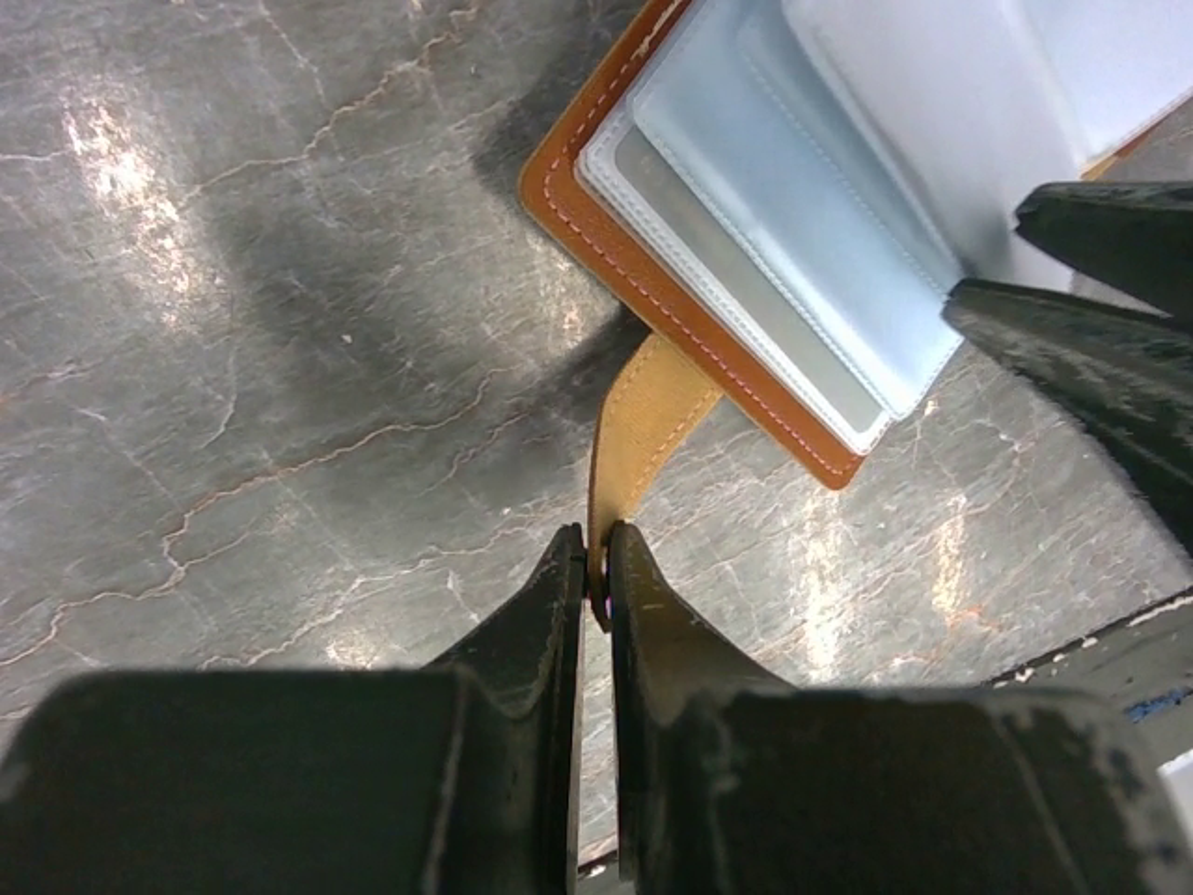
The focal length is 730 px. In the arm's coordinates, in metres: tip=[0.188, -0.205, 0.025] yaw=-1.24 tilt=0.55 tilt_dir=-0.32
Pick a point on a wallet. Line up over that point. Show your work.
Wallet: pixel (780, 176)
Where the gripper would land: (571, 506)
Offset right in the image ≈ 0.033 m
Offset up in the image ≈ 0.070 m
Image right, in the arm's axes = (cos(yaw), sin(yaw)) = (cos(-1.24), sin(-1.24)) = (0.325, -0.946)
Image up, in the arm's axes = (-sin(yaw), cos(yaw)) = (0.946, 0.325)
Move = offset right × image right + offset up × image up = 0.033 × (0.325, -0.946) + 0.070 × (0.946, 0.325) = (0.077, -0.008) m
New position = tip + move = (0.188, -0.205) + (0.077, -0.008) = (0.265, -0.213) m
Distance to move = √(0.077² + (-0.008)²) = 0.077 m
Already lined up (within 0.02 m)? 0.077 ≥ 0.02, so no
